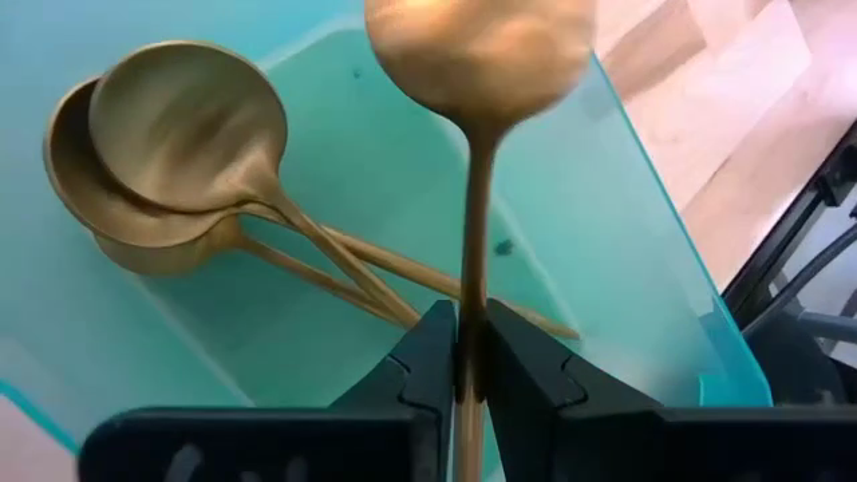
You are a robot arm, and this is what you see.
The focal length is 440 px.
The up/down offset of the slim gold spoon at pixel column 478, row 81 from the tool axis, in the end effector's frame, is 6 cm up.
In this image, the depth of the slim gold spoon at pixel column 478, row 81 is roughly 8 cm.
